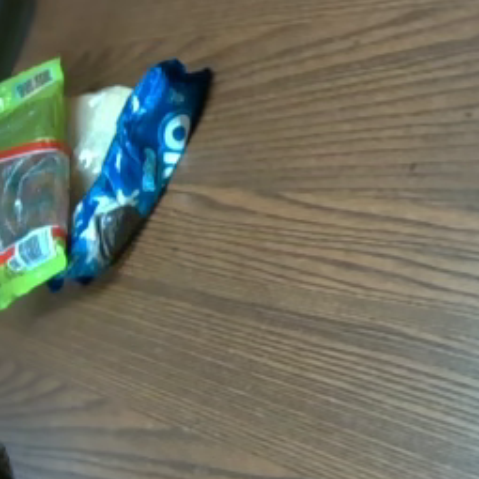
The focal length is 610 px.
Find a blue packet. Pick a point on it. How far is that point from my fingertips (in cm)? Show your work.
Where the fingertips would meet: at (304, 476), depth ≈ 9.5 cm
Blue packet: at (164, 108), depth ≈ 42.5 cm
Forward = object depth - fingertip depth = 42.5 - 9.5 = 33.0 cm
Right of the fingertips ≈ -9.9 cm
Down from the fingertips ≈ -13.6 cm
Straight-line distance = √(forward² + right² + down²) = √(33.0² + (-9.9)² + (-13.6)²) = 37.0 cm
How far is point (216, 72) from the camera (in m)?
0.46
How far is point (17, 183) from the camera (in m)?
0.45
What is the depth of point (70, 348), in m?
0.48
